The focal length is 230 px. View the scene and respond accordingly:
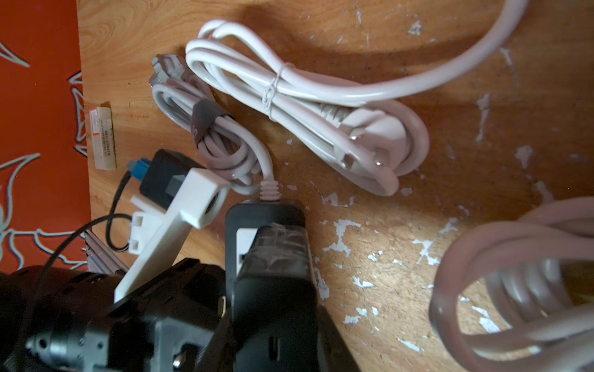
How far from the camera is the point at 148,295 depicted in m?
0.13

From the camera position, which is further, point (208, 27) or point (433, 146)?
point (208, 27)

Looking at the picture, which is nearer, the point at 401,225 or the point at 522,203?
the point at 522,203

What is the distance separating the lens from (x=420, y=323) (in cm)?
15.1

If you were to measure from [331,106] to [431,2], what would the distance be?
0.07 m

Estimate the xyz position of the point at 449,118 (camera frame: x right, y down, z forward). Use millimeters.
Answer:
(81, -34, 134)

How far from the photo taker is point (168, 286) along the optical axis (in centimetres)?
13.9

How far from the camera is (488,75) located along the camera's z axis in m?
0.12

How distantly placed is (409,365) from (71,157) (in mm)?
694

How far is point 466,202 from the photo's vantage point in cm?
13.3

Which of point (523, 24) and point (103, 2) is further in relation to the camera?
point (103, 2)

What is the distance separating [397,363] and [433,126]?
0.14m

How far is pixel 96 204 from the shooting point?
452 millimetres

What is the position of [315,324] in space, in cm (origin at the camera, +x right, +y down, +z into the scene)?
(0.5, 3.9, 7.1)

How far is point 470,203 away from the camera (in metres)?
0.13

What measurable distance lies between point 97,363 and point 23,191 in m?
0.57

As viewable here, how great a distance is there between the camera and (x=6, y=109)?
395 mm

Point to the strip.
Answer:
(266,221)
